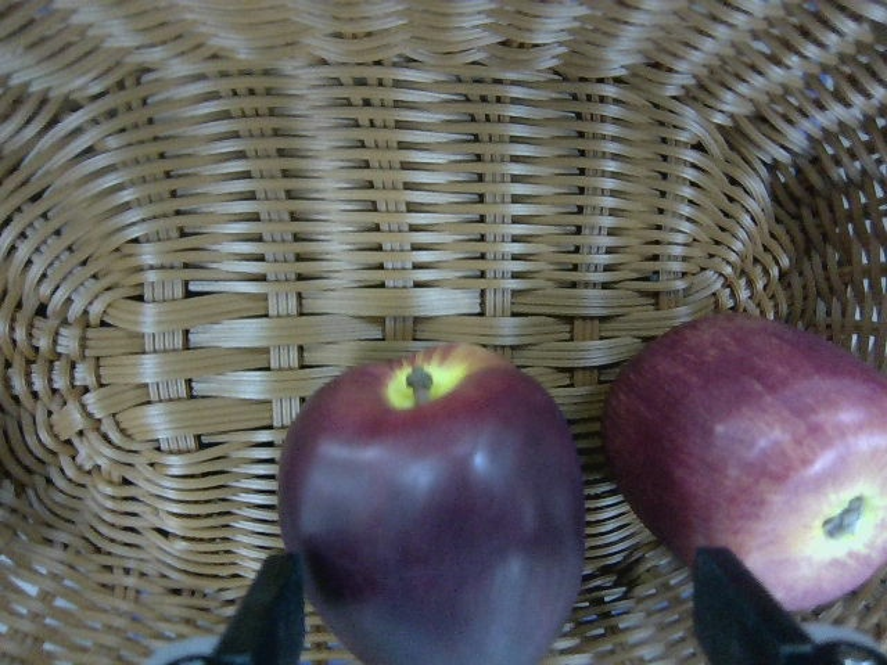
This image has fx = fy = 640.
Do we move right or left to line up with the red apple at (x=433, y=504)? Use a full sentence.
Relative to my fingers, the red apple at (x=433, y=504) is on my left.
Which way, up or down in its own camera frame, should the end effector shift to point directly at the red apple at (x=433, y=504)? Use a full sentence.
In this camera frame, the fingers aim at the red apple at (x=433, y=504) once they move up.
